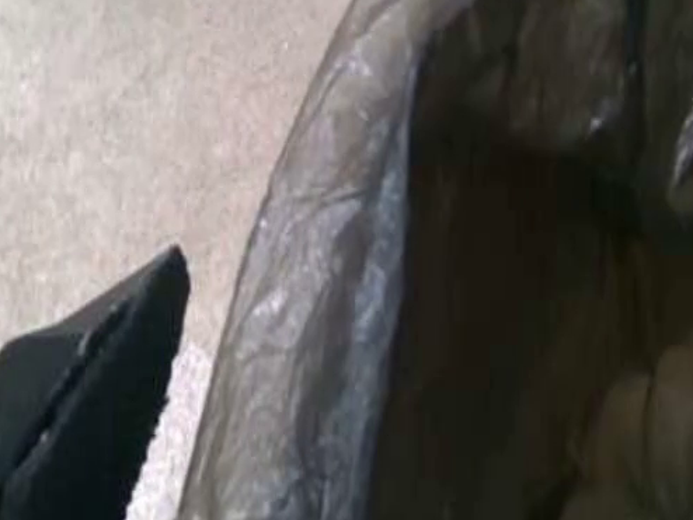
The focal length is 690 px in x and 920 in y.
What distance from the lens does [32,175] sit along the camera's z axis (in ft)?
1.629

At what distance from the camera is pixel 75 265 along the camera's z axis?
0.474 m

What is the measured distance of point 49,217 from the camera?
0.486 metres

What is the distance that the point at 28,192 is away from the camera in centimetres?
49.3

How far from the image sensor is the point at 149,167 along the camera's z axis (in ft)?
1.604

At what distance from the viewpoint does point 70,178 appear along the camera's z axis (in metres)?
0.493

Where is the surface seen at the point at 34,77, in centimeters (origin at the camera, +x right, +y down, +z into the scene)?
(-22.6, -10.0, 52.1)

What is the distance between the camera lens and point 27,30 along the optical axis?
533mm

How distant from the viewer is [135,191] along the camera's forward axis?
48.5cm

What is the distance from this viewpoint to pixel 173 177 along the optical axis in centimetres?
48.3
